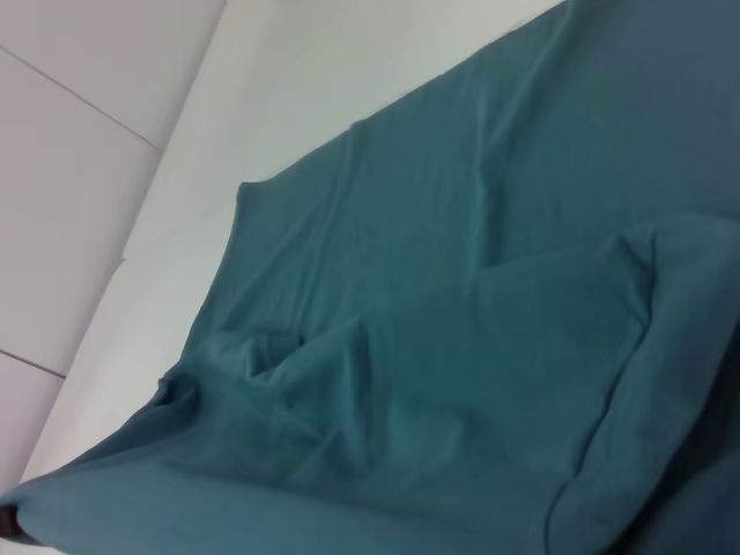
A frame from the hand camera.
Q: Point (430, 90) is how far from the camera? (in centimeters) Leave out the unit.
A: 54.8
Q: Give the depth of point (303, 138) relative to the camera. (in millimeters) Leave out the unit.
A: 707
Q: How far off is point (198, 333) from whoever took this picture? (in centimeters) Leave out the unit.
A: 66.3
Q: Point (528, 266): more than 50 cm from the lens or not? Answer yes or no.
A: no
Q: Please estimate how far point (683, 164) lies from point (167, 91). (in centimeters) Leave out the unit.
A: 98.4
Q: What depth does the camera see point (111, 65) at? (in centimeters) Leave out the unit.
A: 108.8
